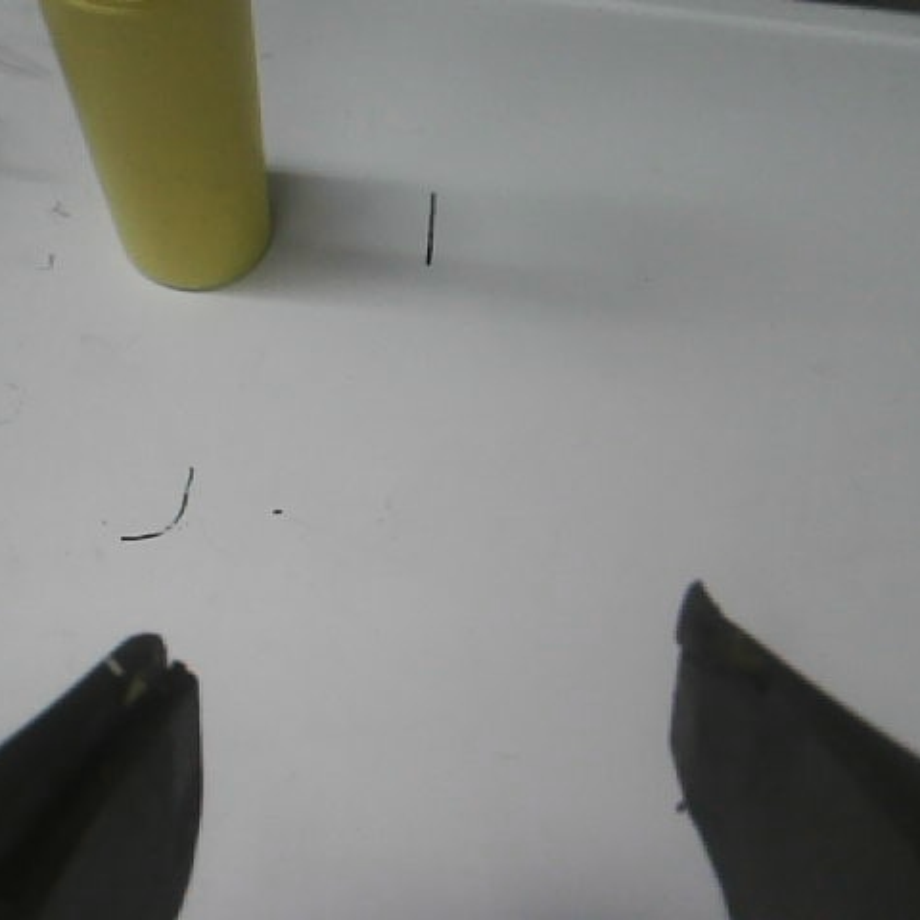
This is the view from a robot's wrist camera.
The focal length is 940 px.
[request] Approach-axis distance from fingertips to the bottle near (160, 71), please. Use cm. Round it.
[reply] 21 cm ahead.
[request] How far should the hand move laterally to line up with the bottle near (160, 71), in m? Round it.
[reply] About 0.08 m left, I think.
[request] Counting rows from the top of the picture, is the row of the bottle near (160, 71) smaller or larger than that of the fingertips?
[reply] The row number is smaller for the bottle near (160, 71).
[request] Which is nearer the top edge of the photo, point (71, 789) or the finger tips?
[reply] The finger tips are nearer the top of the photo than point (71, 789).
